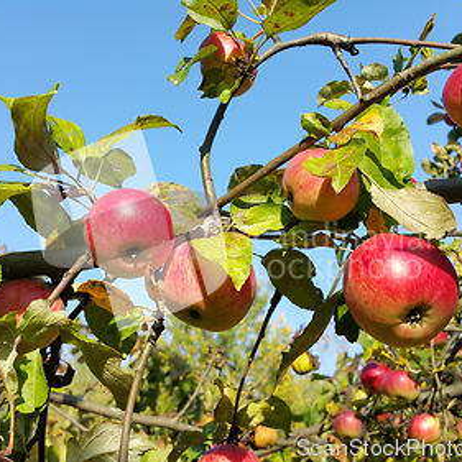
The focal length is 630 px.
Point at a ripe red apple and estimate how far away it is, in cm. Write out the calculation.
Location: (400, 290)
Edge pixels: (354, 252), (446, 324)
Span in pixels = sqrt((446 - 354)**2 + (324 - 252)**2) = 117 px
Physical span ~ 7.6 cm
Distance = focal length * physical span / span in pixels = 630 * 7.6 / 117 = 40.9 cm
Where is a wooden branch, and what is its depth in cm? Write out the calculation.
Location: (119, 413)
Edge pixels: (50, 397), (199, 429)
Span in pixels = sqrt((199 - 50)**2 + (429 - 397)**2) = 152 px
Physical span ~ 17.6 cm
Distance = focal length * physical span / span in pixels = 630 * 17.6 / 152 = 72.9 cm
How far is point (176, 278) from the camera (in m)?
0.408
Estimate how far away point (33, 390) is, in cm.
36.4
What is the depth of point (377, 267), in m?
0.409
